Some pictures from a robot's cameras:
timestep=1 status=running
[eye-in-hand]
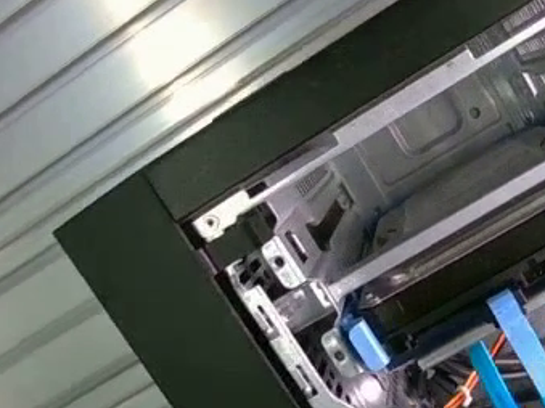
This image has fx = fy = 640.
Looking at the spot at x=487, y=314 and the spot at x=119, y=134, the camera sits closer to the spot at x=487, y=314.
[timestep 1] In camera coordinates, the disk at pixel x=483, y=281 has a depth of 19.4 cm.
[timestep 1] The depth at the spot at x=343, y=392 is 20.2 cm.
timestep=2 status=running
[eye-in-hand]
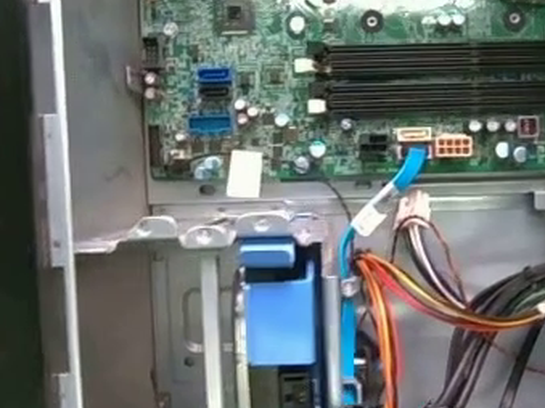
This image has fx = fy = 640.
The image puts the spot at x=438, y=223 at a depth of 33.9 cm.
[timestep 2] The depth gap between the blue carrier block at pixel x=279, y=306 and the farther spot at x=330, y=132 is 13.3 cm.
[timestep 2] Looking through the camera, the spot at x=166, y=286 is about 36.2 cm away.
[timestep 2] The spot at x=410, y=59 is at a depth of 32.2 cm.
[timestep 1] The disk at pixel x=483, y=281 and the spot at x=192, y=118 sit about 21.6 cm from each other.
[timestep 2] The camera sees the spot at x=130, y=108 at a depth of 32.7 cm.
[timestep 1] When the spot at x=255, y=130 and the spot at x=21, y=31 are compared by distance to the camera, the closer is the spot at x=255, y=130.
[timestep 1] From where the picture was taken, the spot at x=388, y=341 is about 20.3 cm away.
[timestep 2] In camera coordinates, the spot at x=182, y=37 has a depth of 34.0 cm.
